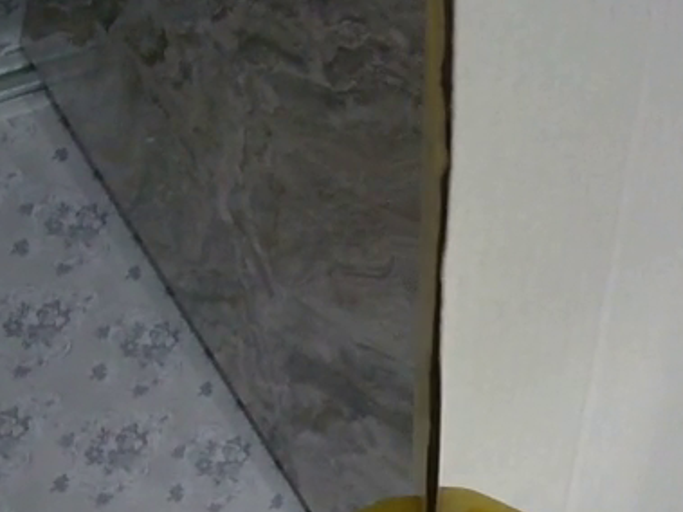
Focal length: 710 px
In this photo, of the spot at pixel (274, 220) and the spot at pixel (29, 222), the one closer to the camera is the spot at pixel (274, 220).
Looking at the spot at pixel (24, 92) and the spot at pixel (242, 170), the camera sits closer to the spot at pixel (242, 170).
The camera's distance to the spot at pixel (121, 339) comes out to 60.5 centimetres.
Between the spot at pixel (222, 91) and the spot at pixel (89, 455), the one that lies farther from the camera is the spot at pixel (89, 455).
